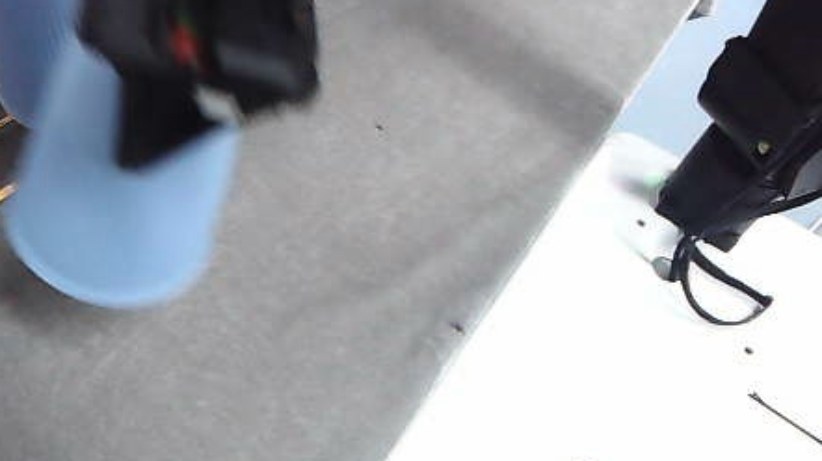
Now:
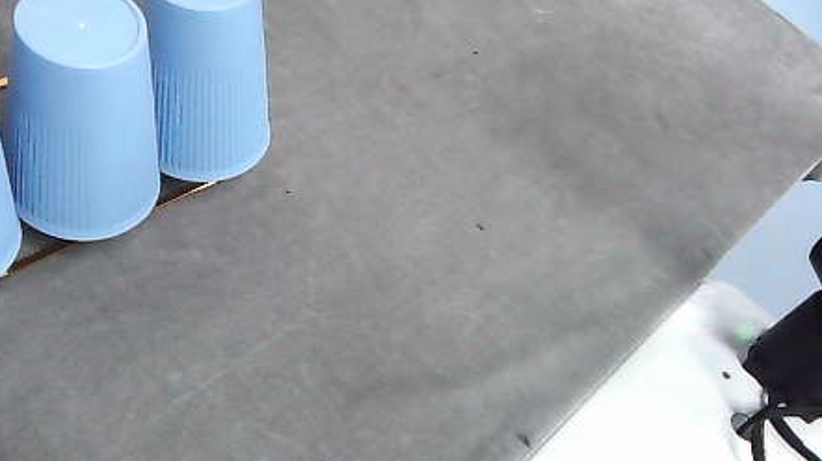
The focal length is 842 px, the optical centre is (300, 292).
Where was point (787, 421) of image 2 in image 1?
[707, 255]
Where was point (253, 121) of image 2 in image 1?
hidden
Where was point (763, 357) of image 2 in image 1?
[673, 197]
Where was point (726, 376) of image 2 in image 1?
[641, 224]
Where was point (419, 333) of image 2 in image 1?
[336, 245]
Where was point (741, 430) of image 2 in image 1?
[668, 275]
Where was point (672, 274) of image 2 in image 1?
[575, 134]
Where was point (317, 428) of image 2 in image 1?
[250, 359]
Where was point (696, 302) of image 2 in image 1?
[603, 157]
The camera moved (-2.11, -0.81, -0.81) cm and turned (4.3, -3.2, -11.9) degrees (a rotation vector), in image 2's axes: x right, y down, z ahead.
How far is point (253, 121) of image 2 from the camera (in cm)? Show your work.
In image 1: hidden, so can't triangulate
Estimated depth ≈ 47.4 cm
